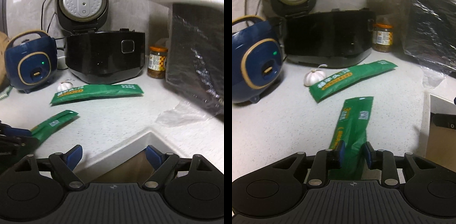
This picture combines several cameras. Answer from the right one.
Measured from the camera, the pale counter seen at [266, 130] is 8 inches away.
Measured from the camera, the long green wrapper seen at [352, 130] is 7 inches away.
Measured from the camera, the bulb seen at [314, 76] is 11 inches away.
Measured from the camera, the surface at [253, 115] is 10 inches away.
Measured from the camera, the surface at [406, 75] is 13 inches away.
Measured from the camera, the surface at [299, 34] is 12 inches away.
